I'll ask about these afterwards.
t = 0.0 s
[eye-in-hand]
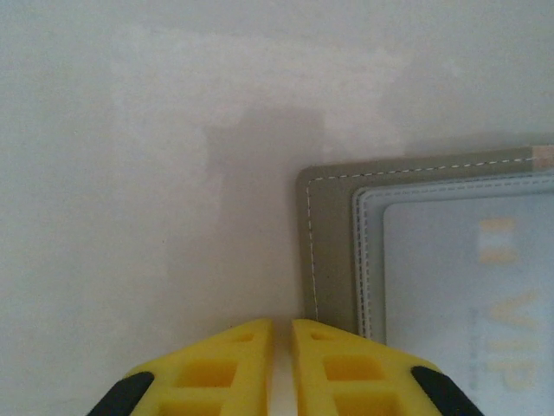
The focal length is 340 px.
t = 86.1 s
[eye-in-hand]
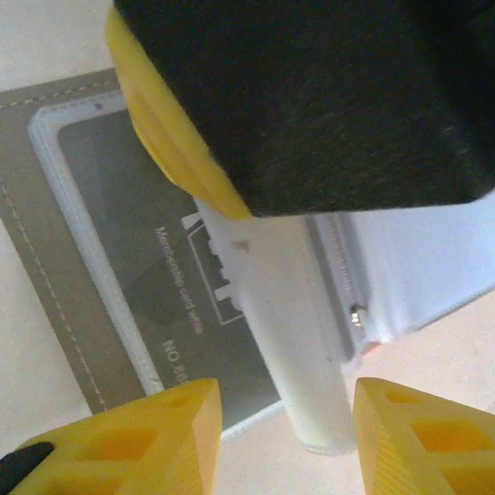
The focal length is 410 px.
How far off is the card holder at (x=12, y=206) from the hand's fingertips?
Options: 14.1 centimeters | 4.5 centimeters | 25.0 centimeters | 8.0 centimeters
8.0 centimeters
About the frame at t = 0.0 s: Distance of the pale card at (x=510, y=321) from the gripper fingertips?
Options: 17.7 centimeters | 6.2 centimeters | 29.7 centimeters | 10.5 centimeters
6.2 centimeters
